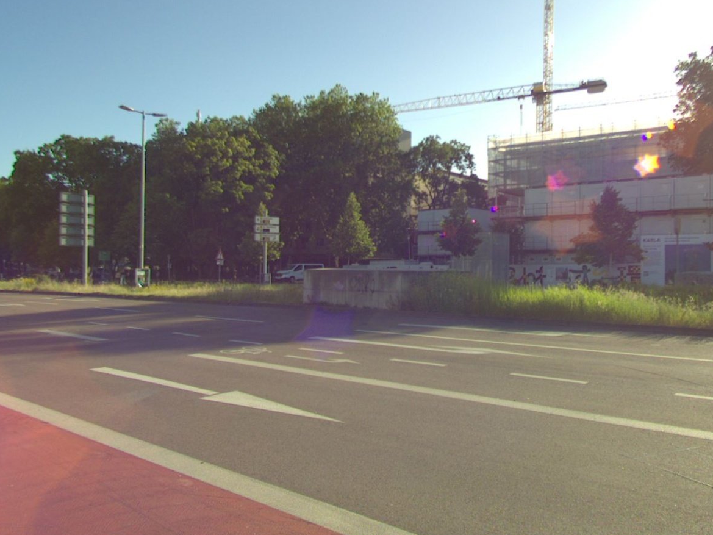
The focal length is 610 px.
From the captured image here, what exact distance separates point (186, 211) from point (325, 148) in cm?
1965

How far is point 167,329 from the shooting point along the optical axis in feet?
46.9

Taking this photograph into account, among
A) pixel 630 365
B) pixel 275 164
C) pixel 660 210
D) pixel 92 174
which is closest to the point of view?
pixel 630 365

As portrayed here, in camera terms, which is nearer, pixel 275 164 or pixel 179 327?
pixel 179 327

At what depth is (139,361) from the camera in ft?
31.7

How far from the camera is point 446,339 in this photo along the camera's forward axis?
448 inches

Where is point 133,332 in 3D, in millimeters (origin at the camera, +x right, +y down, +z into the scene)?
(-4976, 1397, 13835)

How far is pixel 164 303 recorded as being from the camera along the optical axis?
23.6m

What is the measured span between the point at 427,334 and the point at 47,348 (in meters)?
7.13

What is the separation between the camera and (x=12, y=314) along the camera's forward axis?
65.4 ft

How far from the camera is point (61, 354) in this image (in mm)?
10474

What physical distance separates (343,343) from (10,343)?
665 cm

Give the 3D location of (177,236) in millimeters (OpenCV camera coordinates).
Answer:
(-17875, -2978, 61728)

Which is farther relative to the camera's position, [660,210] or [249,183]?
[249,183]

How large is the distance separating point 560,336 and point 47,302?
2224cm

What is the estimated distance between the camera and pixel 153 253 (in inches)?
2721

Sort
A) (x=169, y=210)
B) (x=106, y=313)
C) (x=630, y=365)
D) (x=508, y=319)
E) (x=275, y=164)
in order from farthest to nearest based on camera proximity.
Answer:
(x=275, y=164) > (x=169, y=210) > (x=106, y=313) > (x=508, y=319) > (x=630, y=365)

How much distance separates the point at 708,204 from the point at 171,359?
45.0 metres

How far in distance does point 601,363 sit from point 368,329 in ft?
19.2

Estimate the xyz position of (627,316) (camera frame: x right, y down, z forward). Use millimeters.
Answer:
(5616, 984, 12399)

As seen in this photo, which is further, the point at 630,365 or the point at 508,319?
the point at 508,319

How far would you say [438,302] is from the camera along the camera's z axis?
621 inches

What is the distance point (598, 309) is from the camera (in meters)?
12.9
